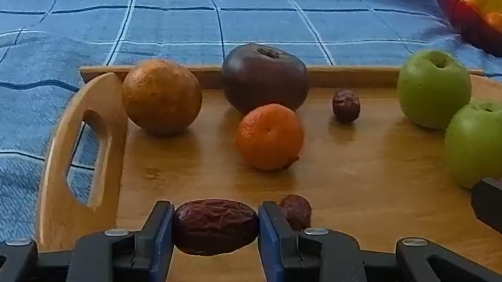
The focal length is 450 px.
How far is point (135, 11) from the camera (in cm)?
54.2
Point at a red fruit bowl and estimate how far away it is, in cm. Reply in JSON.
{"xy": [457, 7], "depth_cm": 53.0}
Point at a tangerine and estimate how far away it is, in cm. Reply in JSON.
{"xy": [270, 137], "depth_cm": 26.3}
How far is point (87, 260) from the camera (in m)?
0.087
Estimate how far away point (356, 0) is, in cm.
62.8
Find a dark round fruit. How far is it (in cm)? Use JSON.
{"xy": [265, 78], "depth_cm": 31.0}
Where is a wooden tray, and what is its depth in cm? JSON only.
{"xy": [372, 170], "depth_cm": 28.1}
